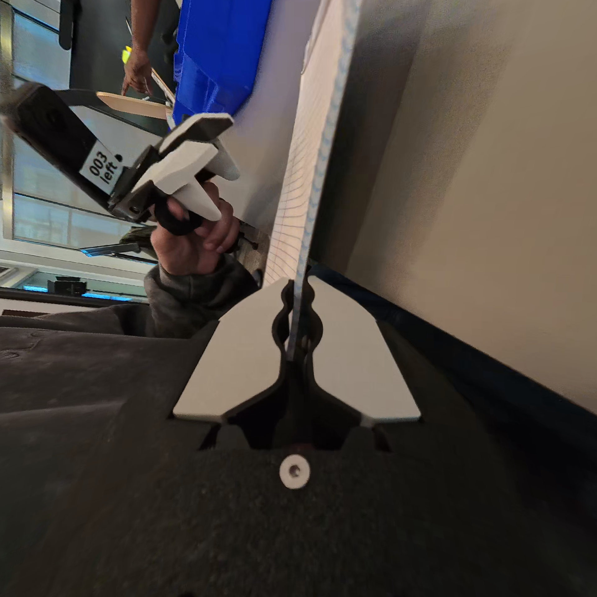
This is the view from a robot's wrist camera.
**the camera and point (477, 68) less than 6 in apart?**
yes

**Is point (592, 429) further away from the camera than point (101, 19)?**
no

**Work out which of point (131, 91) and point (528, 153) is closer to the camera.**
point (528, 153)

